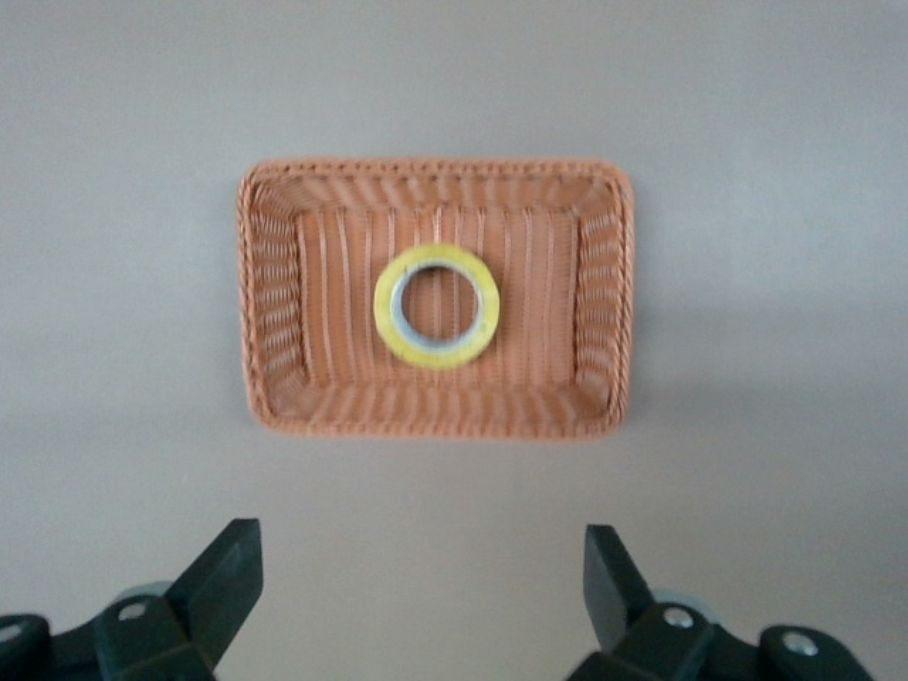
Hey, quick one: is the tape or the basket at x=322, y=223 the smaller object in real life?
the tape
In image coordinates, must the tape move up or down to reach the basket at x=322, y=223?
up
